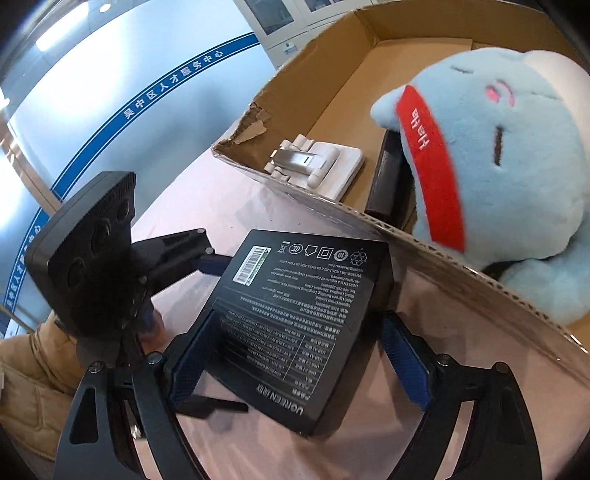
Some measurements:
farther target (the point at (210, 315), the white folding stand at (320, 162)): the white folding stand at (320, 162)
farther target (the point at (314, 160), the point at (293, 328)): the point at (314, 160)
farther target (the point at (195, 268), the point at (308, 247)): the point at (195, 268)
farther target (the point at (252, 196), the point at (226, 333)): the point at (252, 196)
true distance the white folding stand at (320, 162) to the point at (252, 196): 12.4cm
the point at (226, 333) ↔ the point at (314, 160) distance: 15.2cm
